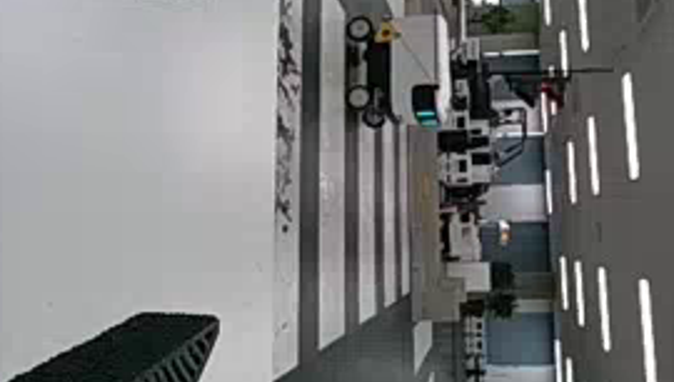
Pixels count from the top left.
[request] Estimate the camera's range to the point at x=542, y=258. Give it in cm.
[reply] Looks like 1236.9 cm.
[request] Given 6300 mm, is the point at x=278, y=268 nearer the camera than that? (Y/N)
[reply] Y.
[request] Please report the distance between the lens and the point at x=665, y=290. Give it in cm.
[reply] Close to 505.8 cm.
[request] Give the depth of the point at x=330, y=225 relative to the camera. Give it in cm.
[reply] Approximately 342.3 cm.
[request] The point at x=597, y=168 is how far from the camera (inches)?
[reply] About 310.1 in.
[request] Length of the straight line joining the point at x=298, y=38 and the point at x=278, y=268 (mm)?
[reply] About 1213 mm.
